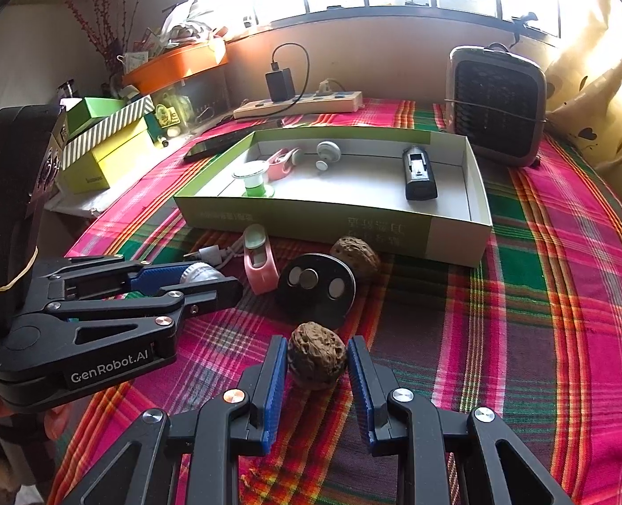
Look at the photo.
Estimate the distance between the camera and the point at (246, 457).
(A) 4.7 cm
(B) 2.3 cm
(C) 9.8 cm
C
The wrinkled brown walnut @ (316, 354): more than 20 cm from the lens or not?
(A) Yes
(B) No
B
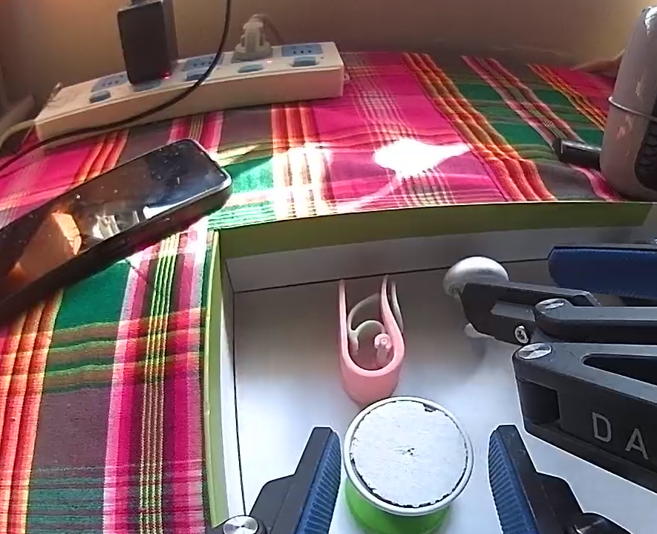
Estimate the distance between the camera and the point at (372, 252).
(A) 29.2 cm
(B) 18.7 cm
B
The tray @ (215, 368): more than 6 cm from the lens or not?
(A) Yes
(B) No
A
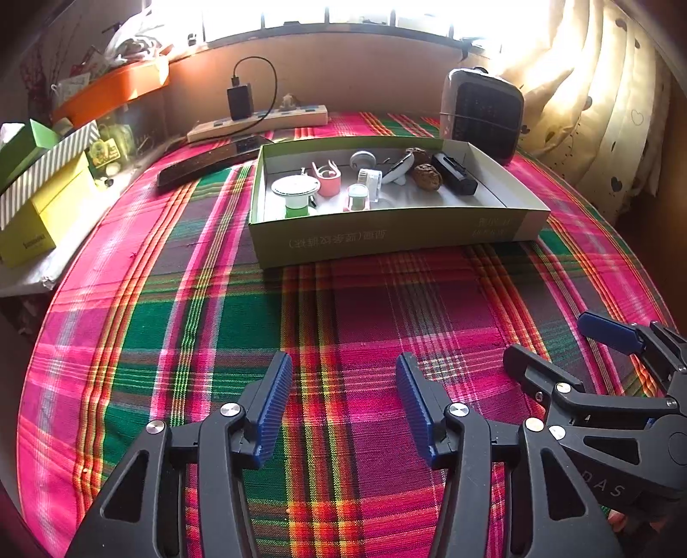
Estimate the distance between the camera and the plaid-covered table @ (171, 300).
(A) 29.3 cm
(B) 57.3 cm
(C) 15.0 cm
C
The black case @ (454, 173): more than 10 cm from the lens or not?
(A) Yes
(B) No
A
